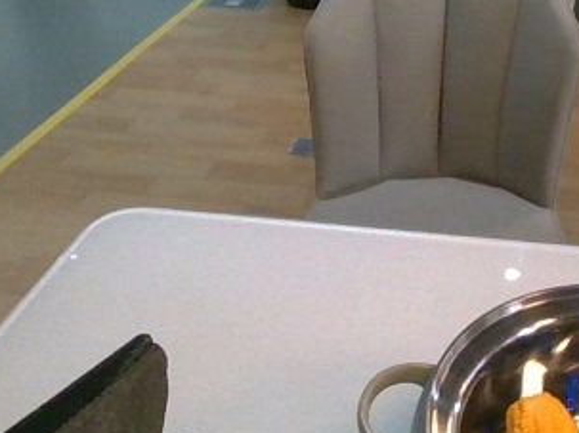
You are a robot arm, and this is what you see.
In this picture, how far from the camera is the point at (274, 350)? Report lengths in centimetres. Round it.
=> About 66 centimetres.
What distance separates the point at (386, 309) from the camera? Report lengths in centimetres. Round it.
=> About 70 centimetres.
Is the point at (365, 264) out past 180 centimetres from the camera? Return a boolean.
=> False
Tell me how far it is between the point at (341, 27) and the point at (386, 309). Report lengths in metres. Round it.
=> About 0.74 metres.
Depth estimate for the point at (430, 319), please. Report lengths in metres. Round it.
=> About 0.68 metres.
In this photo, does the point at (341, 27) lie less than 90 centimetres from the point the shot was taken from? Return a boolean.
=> False
